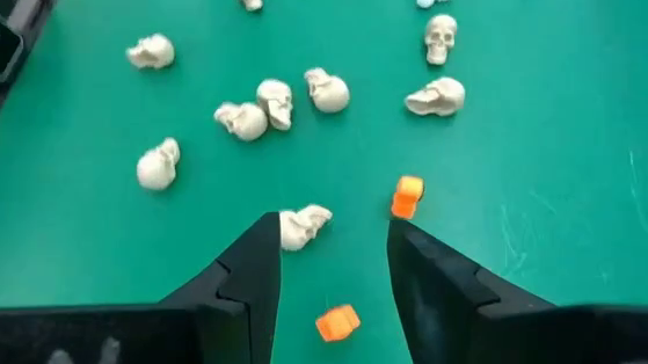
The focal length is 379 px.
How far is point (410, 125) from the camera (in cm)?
23.3
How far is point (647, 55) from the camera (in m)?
0.238
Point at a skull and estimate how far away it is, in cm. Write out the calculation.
Location: (303, 226)
Endpoints: (305, 207), (307, 242)
Size in the image = √((307 − 305)² + (242 − 207)²) = 35 px
Actual size ≈ 1.9 cm
Depth = focal length × actual size ÷ size in the image = 379 × 1.9 ÷ 35 = 20.6 cm
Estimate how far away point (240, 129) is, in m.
0.229
